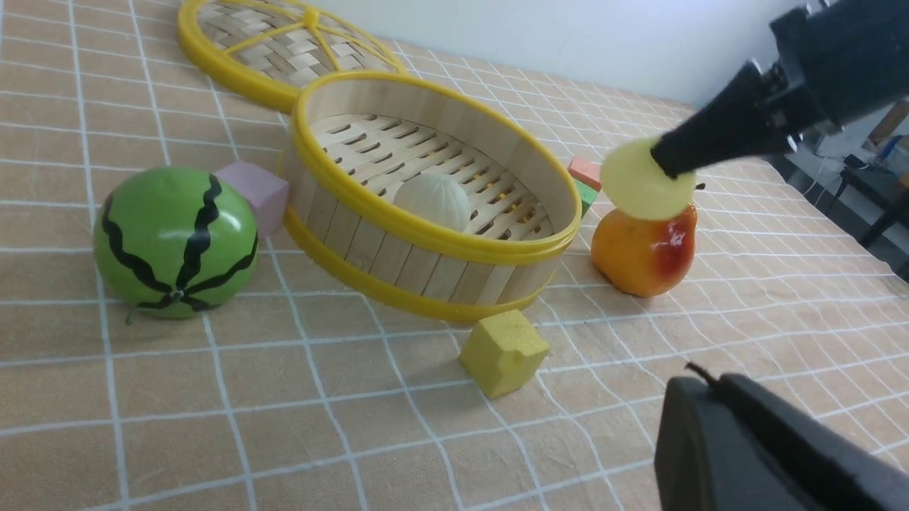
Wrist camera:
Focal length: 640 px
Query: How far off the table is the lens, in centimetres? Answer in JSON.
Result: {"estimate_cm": 26.0}
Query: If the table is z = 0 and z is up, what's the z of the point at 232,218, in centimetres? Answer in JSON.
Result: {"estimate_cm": 6.3}
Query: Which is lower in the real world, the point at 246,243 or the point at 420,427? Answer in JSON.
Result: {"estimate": "point at 420,427"}
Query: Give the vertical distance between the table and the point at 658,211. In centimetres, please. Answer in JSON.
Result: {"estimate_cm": 9.8}
